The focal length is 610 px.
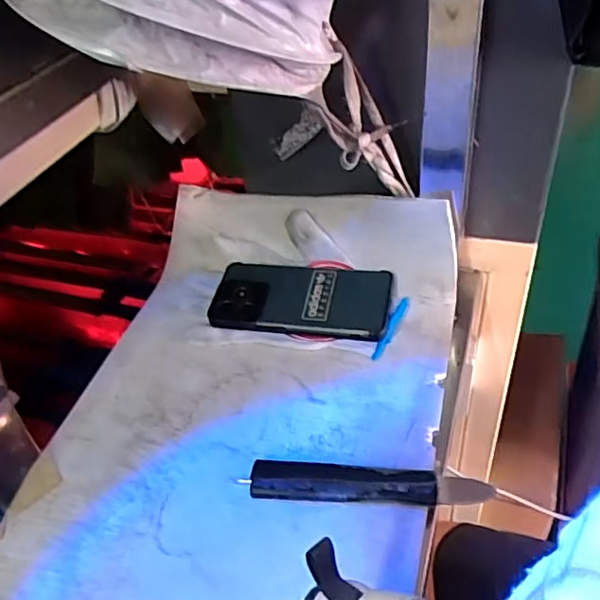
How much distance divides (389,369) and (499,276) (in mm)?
184

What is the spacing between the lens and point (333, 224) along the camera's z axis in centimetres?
60.2

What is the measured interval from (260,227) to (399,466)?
0.288 m

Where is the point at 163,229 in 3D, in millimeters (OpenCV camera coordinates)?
(-174, -90, 773)

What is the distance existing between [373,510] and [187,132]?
391 millimetres

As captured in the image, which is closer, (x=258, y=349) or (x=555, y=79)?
(x=555, y=79)

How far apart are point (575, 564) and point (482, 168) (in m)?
0.417

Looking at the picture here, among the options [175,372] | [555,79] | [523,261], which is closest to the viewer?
[555,79]

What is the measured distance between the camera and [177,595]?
389 mm

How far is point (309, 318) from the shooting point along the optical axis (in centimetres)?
54.6

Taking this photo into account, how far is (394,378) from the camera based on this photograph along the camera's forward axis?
51.0 centimetres

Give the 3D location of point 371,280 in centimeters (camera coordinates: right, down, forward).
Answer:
(6.7, -1.8, 57.1)

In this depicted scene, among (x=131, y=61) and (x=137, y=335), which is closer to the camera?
(x=131, y=61)

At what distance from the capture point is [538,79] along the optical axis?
474mm

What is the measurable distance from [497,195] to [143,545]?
419 millimetres

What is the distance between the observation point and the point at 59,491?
45.1cm

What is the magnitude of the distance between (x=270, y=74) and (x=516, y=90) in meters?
0.219

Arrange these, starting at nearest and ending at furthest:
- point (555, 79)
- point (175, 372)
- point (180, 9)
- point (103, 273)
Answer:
point (180, 9)
point (555, 79)
point (175, 372)
point (103, 273)

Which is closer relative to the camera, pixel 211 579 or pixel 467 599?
pixel 211 579

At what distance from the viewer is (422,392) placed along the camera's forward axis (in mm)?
498

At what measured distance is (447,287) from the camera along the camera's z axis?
56.0 cm

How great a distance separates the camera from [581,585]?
0.606 ft

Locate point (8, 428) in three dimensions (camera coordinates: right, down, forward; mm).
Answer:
(-228, 100, 473)
